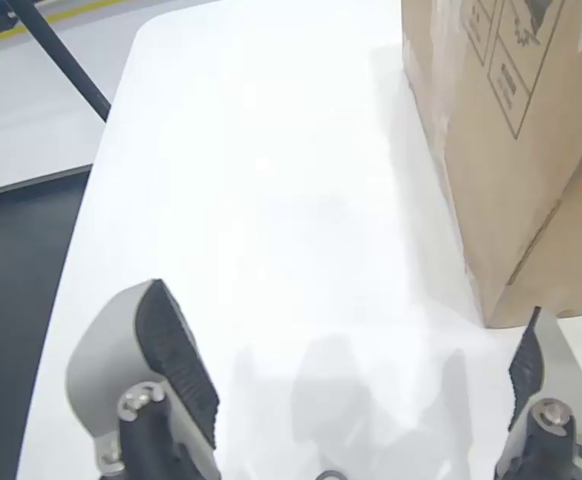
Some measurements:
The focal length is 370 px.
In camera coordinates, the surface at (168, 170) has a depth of 30.9 cm.
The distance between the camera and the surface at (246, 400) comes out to 19.1 cm.
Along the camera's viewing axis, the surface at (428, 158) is 24.8 cm out.
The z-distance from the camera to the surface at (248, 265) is 24.0 cm.
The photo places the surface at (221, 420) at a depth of 18.9 cm.
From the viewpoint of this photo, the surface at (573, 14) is 7.5 cm away.
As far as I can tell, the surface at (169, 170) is 30.8 cm from the camera.
